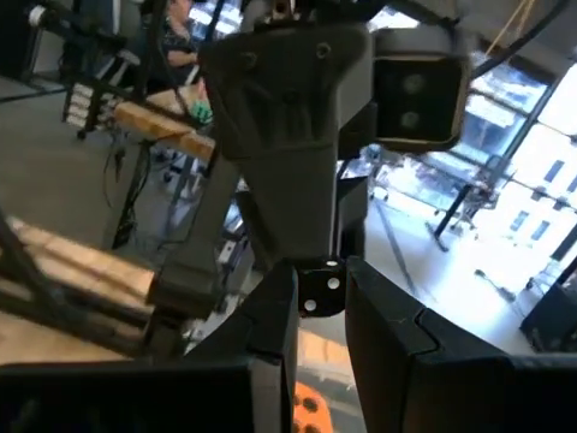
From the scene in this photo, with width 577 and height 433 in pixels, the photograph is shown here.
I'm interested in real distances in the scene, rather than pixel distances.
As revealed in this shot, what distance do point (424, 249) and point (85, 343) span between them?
3.865 m

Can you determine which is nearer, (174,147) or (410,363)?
(410,363)

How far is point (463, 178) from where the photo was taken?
4531 millimetres

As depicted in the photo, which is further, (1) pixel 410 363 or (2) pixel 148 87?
(2) pixel 148 87

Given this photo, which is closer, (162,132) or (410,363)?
(410,363)

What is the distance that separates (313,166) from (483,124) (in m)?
5.081

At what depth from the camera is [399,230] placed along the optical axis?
13.803ft

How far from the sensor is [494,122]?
4.505 meters

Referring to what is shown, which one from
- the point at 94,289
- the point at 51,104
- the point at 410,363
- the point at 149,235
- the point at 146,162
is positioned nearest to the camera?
the point at 410,363

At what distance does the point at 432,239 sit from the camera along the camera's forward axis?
437.6 centimetres

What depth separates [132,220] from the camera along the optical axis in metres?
1.686

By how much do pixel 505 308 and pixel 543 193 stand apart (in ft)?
6.107

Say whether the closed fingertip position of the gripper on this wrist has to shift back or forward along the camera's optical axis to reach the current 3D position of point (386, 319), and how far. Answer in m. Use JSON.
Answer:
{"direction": "back", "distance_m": 0.038}

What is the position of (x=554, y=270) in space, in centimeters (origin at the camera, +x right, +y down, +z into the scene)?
(293.8, 59.0, 426.3)

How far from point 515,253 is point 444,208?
1.049 meters

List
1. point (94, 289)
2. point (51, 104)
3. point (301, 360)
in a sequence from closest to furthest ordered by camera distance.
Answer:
1. point (94, 289)
2. point (301, 360)
3. point (51, 104)

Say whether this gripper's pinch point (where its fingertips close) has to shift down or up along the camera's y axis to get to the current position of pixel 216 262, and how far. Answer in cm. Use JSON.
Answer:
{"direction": "down", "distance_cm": 3.9}

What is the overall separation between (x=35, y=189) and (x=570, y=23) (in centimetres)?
516.2

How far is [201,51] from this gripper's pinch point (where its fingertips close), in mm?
85

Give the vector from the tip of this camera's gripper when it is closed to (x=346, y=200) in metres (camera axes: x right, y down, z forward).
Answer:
(0.014, -0.025, 0.058)

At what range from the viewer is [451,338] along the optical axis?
6.5cm

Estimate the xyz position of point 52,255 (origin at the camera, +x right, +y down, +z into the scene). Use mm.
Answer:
(-377, 62, 622)

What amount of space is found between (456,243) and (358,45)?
4.902 meters

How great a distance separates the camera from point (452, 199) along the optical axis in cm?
463.0

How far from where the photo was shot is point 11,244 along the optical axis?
1.531ft

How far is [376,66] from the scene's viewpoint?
6.96 inches

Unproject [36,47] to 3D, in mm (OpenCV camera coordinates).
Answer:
(-2250, -1510, 3454)
